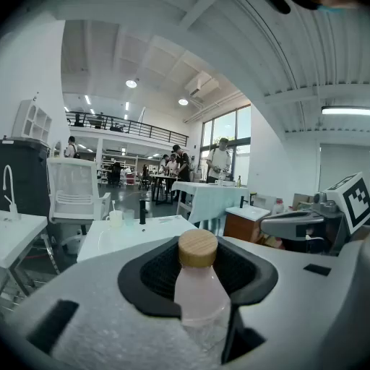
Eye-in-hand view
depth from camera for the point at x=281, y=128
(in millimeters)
2262 millimeters.

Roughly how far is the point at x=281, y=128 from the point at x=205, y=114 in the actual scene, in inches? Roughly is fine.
165 inches.

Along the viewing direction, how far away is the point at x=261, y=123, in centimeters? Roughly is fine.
319 centimeters.

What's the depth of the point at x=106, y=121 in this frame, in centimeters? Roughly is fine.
443 centimeters.

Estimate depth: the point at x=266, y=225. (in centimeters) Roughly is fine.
14 centimeters.

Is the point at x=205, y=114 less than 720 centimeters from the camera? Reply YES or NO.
YES.

